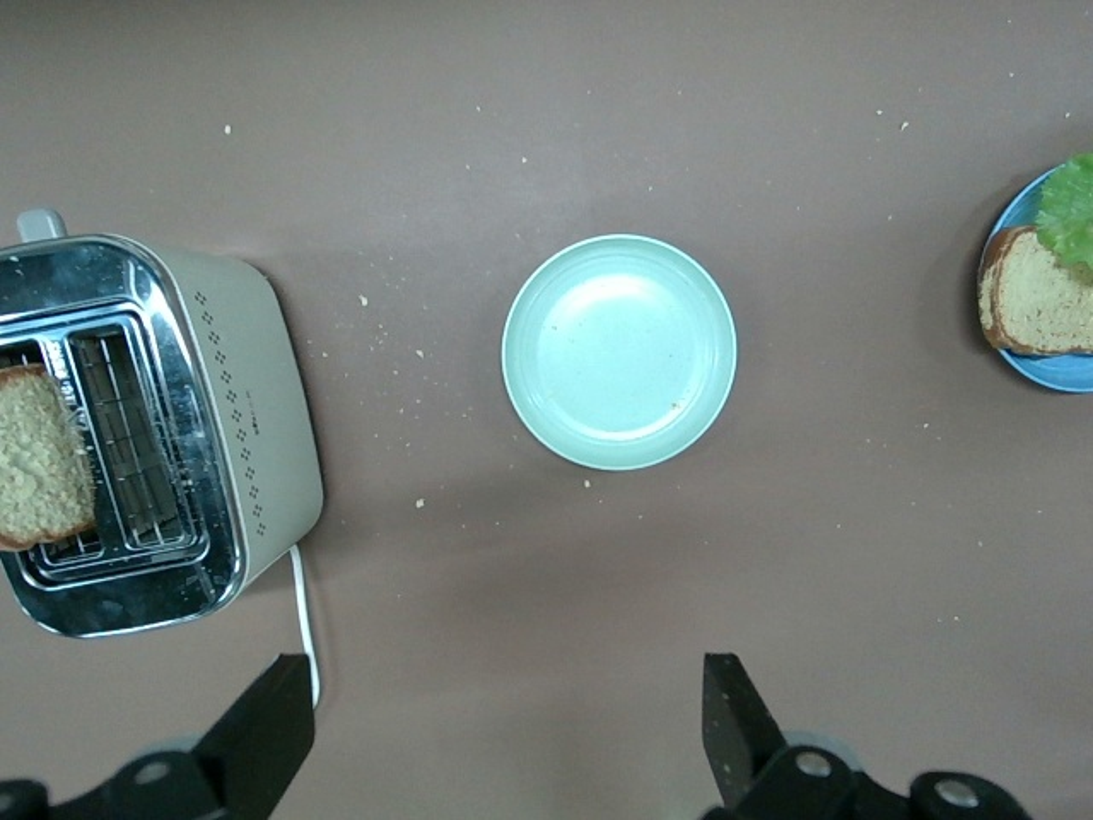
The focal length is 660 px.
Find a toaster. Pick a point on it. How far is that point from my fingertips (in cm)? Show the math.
Where the fingertips would meet: at (510, 667), depth ≈ 16.4 cm
Toaster: at (164, 345), depth ≈ 39.5 cm
Ahead = object depth − fingertip depth = 39.5 − 16.4 = 23.1 cm
Right of the fingertips ≈ -22.2 cm
Down from the fingertips ≈ -10.5 cm
Straight-line distance = √(ahead² + right² + down²) = √(23.1² + (-22.2)² + (-10.5)²) = 33.7 cm
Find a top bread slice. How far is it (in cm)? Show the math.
Location: (1034, 299)
Edges: (1035, 229), (1035, 354)
Size in the image = 354 − 229 = 125 px
Physical size ≈ 10.2 cm
Distance from the camera = focal length × physical size ÷ size in the image = 660 × 10.2 ÷ 125 = 53.9 cm
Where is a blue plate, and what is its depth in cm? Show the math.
Location: (620, 333)
Edges: (502, 352), (736, 352)
Size in the image = 736 − 502 = 234 px
Physical size ≈ 19.8 cm
Distance from the camera = focal length × physical size ÷ size in the image = 660 × 19.8 ÷ 234 = 55.8 cm
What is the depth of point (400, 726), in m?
0.628
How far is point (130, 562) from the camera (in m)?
0.415
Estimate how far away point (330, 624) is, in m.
0.612
